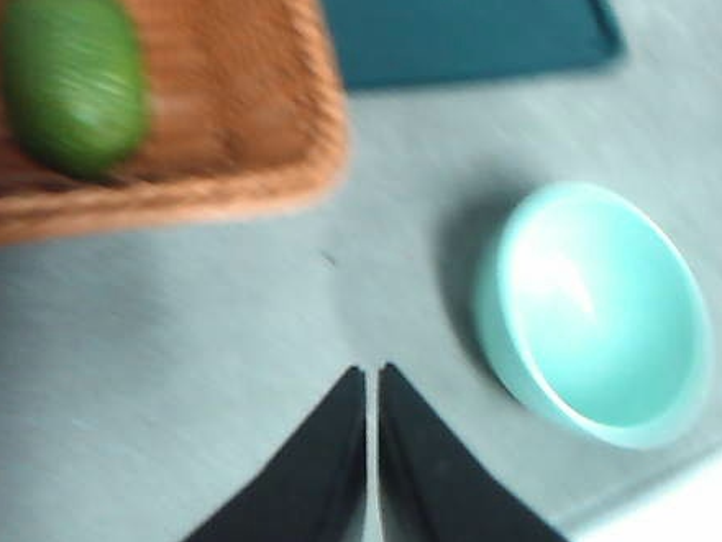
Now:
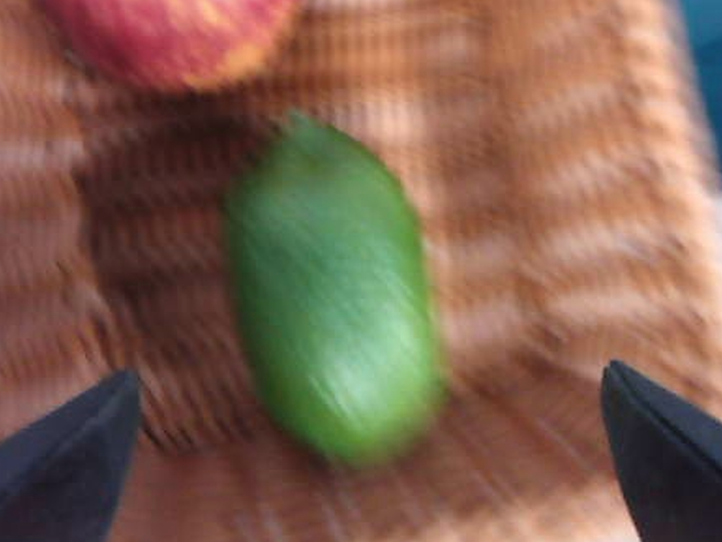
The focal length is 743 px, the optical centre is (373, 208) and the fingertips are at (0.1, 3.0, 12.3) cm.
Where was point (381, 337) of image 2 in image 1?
[102, 74]
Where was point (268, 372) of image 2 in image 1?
[19, 90]
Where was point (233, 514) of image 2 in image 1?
out of view
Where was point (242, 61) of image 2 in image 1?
out of view
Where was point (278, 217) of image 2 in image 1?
[39, 3]
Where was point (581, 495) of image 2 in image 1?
[239, 178]
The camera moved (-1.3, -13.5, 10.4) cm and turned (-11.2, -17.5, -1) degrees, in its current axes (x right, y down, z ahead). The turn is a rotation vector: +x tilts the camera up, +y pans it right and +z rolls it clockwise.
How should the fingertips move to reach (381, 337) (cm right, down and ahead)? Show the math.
Match in image 1: (102, 74)
Lens distortion: small
Corrected for the turn = (102, 74) rotated by (11.2, 17.5, 1) degrees = (336, -74)
Shift in y = -74 - 337 = -411 px
Pixels from centre = -74 - 208 = -282 px
Depth = (focal length * move down - pixels from centre * move ahead) / shift = (743 * (-13.5) - (-282) * 10.4) / (-411) = (-10030.5 - (-2932.8)) / (-411) = -7097.7 / (-411) = 17.3 cm
Right of the camera = (x - centre x) * depth / focal length = (381 - 373) * 17.3 / 743 = 0.2 cm
Down from the camera = (y - centre y) * depth / focal length = (337 - 208) * 17.3 / 743 = 3.0 cm
Offset = (right, down, depth) - fingertips = (0.2, 3.0, 17.3) - (0.1, 3.0, 12.3) = (0.1, 0.0, 5.0) cm
Between the fingers? no
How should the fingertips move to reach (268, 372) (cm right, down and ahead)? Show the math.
Match in image 1: (19, 90)
Lens distortion: small
Corrected for the turn = (19, 90) rotated by (11.2, 17.5, 1) degrees = (262, -52)
Shift in y = -52 - 372 = -424 px
Pixels from centre = -52 - 208 = -260 px
Depth = (focal length * move down - pixels from centre * move ahead) / shift = (743 * (-13.5) - (-260) * 10.4) / (-424) = (-10030.5 - (-2704)) / (-424) = -7326.5 / (-424) = 17.3 cm
Right of the camera = (x - centre x) * depth / focal length = (268 - 373) * 17.3 / 743 = -2.4 cm
Down from the camera = (y - centre y) * depth / focal length = (372 - 208) * 17.3 / 743 = 3.8 cm
Offset = (right, down, depth) - fingertips = (-2.4, 3.8, 17.3) - (0.1, 3.0, 12.3) = (-2.5, 0.8, 5.0) cm
Between the fingers? no
